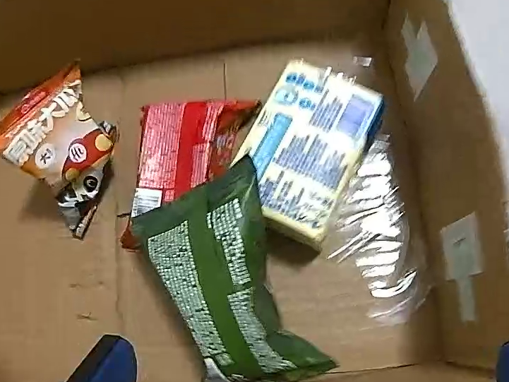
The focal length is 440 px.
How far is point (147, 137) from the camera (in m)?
0.261
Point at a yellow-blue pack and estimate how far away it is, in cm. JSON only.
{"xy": [315, 153], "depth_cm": 22.8}
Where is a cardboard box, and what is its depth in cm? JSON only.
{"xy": [481, 174], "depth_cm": 19.2}
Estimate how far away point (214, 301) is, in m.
0.206
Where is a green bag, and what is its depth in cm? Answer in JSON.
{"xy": [226, 273], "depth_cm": 20.7}
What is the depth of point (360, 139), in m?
0.231
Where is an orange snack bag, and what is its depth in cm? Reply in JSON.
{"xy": [54, 150], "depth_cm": 21.7}
